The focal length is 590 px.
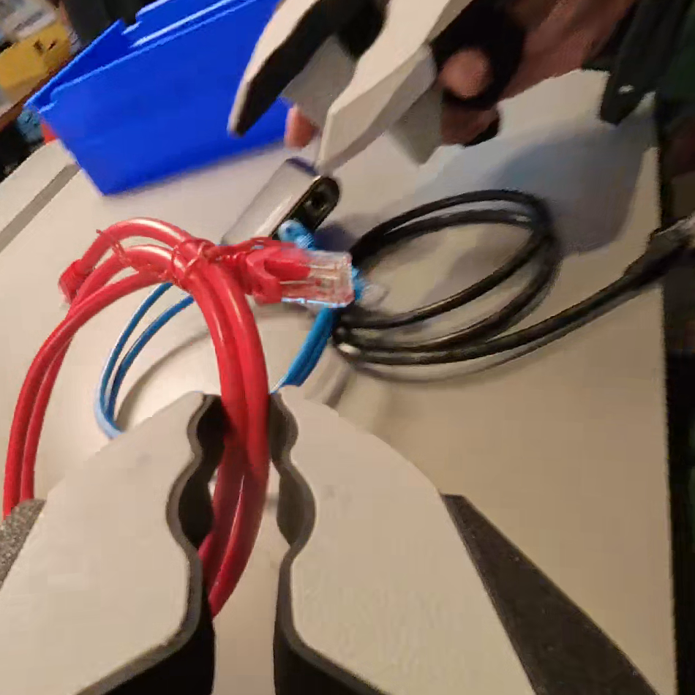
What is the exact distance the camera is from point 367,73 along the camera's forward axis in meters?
0.257

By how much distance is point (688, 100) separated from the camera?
0.362 m

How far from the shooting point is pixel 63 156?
787mm

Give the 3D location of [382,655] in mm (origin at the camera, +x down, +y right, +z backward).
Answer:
(37, 4, -66)

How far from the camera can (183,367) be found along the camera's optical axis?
0.330 meters

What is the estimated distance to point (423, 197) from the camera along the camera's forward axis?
1.281 ft

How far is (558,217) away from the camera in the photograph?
330 mm

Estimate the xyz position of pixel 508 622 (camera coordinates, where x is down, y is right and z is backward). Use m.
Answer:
(0.035, 0.020, -0.074)

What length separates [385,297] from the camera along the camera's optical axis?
0.323 meters

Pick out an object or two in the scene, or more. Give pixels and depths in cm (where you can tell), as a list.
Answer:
- blue bin (163, 107): 53.2 cm
- coiled red ethernet cord (26, 426)
- black cord (452, 273)
- small grey switch (269, 205): 37.1 cm

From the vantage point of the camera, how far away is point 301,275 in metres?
0.149
